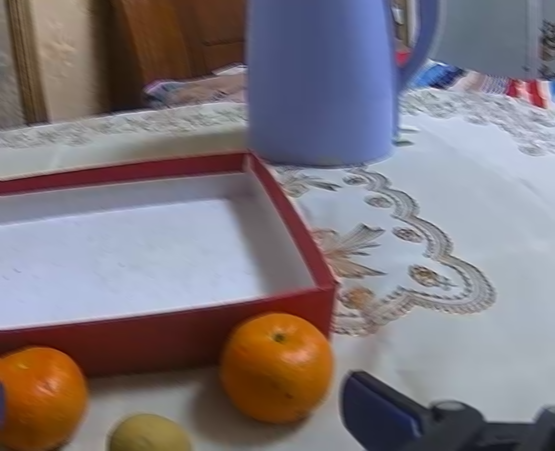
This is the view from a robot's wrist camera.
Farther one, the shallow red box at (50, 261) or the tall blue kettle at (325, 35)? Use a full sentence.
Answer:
Comparing the tall blue kettle at (325, 35) and the shallow red box at (50, 261), the more distant object is the tall blue kettle.
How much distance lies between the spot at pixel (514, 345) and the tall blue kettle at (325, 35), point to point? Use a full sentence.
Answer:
The Euclidean distance from the spot at pixel (514, 345) to the tall blue kettle at (325, 35) measures 0.309 meters.
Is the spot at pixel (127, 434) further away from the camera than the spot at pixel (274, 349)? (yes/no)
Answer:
no
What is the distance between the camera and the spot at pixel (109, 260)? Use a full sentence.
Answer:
The camera is separated from the spot at pixel (109, 260) by 0.300 meters.
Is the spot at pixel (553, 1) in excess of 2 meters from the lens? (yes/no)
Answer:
yes
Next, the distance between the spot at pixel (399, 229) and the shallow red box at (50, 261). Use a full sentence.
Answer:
The segment joining the spot at pixel (399, 229) and the shallow red box at (50, 261) has a length of 0.231 meters.
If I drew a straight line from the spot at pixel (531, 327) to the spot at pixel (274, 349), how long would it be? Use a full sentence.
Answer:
The distance of the spot at pixel (531, 327) from the spot at pixel (274, 349) is about 0.146 meters.
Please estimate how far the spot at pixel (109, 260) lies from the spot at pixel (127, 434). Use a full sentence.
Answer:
The spot at pixel (109, 260) and the spot at pixel (127, 434) sit about 0.162 meters from each other.
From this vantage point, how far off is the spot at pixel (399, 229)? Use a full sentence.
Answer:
The estimated depth of the spot at pixel (399, 229) from the camera is 0.339 meters.
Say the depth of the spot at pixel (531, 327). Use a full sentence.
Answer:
The spot at pixel (531, 327) lies at roughly 0.239 meters from the camera.
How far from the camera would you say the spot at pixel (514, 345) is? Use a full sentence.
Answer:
The z-distance from the camera to the spot at pixel (514, 345) is 0.227 meters.
